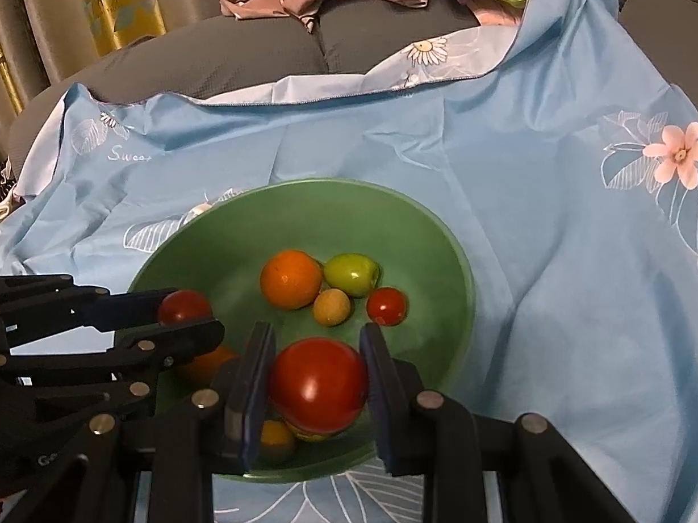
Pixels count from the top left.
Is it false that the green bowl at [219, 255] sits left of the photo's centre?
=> no
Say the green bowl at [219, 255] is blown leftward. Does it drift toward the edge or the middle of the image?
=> the edge
